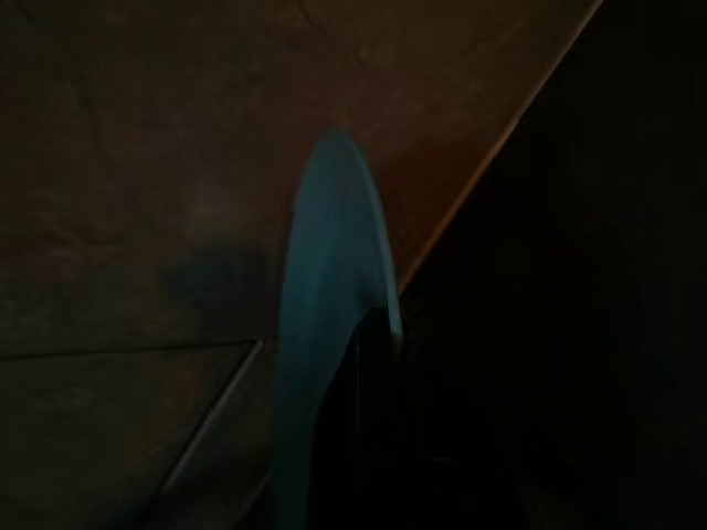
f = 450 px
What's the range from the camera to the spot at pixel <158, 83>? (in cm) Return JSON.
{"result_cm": 21.3}
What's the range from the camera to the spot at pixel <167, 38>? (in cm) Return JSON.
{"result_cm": 20.4}
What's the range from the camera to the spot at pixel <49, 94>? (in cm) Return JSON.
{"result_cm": 18.2}
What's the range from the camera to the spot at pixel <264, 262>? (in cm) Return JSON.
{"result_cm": 35.2}
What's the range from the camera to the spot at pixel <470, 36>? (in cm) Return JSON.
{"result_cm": 42.1}
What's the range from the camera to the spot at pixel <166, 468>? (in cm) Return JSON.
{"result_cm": 41.5}
